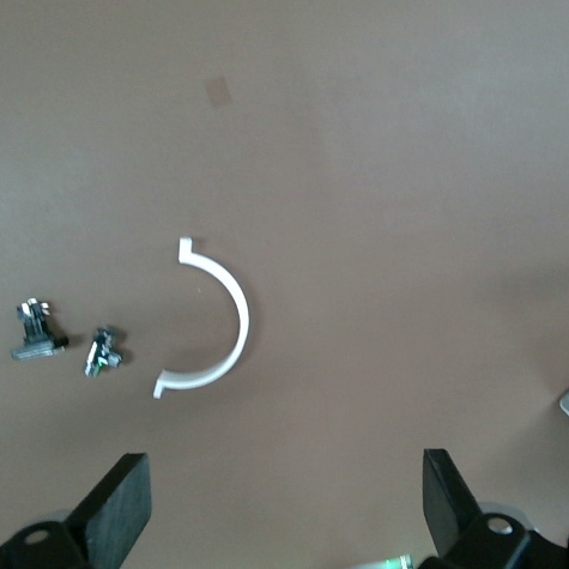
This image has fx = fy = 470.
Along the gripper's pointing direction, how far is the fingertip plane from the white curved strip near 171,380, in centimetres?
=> 39.6 centimetres more.
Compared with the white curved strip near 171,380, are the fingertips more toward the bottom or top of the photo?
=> The fingertips are nearer the bottom of the photo than the white curved strip near 171,380.
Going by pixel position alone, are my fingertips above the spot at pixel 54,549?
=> Yes.
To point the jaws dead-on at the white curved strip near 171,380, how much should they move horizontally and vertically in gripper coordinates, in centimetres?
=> Go 16.8 centimetres to the left and 8.7 centimetres down.
